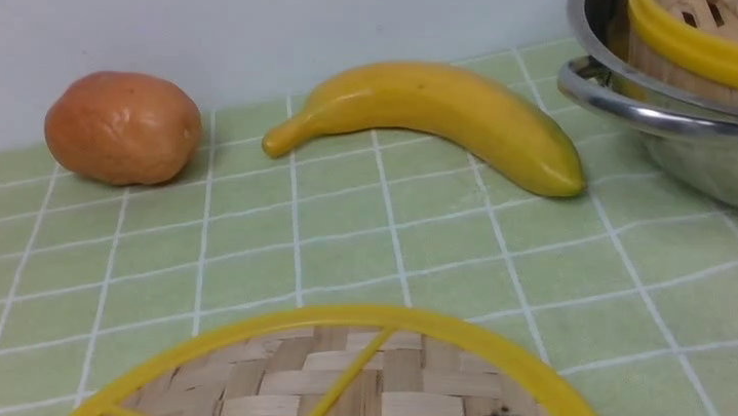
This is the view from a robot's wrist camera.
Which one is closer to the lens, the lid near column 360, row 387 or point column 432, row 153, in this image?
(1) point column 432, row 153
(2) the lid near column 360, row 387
2
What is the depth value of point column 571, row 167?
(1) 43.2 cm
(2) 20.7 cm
1
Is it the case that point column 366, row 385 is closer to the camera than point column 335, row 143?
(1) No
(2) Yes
2
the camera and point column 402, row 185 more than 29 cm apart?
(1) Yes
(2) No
1
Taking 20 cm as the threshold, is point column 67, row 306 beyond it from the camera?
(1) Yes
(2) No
1
